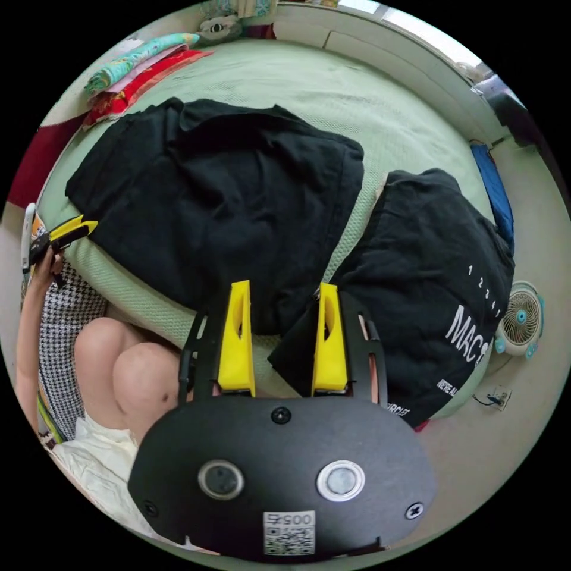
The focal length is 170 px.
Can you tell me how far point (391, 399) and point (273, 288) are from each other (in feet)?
0.592

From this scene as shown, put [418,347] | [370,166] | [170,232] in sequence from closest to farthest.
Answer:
[418,347] → [170,232] → [370,166]

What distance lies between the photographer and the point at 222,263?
207 mm

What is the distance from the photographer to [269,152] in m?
0.212

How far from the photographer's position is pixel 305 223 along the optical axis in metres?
0.209

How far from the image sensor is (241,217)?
0.695 ft

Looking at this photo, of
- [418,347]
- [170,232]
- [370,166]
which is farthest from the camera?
[370,166]

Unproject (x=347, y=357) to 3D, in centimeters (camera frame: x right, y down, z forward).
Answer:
(2.7, 3.1, 6.9)

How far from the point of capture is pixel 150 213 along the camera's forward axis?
0.196m

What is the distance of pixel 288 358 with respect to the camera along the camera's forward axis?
141mm

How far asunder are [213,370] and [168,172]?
0.314m

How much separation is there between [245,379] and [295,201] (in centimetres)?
22.2

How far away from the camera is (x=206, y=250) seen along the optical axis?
202mm

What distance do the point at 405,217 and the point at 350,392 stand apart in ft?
0.580

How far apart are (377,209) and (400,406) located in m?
0.226

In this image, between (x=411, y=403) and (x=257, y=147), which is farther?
(x=257, y=147)

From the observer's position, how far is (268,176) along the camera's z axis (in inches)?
8.38

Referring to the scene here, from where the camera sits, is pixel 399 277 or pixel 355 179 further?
pixel 355 179

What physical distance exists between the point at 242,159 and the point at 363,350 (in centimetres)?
29.1

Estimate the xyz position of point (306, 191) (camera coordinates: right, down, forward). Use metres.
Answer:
(0.028, -0.139, 0.212)

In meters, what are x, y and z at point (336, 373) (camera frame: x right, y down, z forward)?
(0.021, 0.035, 0.063)

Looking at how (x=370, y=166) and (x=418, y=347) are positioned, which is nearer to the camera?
(x=418, y=347)

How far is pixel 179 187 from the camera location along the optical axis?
19.9 centimetres
